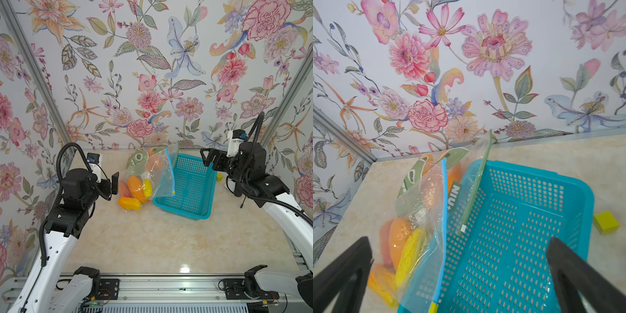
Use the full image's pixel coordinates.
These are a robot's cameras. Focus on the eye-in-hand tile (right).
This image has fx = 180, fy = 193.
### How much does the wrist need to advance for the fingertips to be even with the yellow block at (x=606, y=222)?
17.9 cm

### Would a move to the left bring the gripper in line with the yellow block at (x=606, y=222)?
no

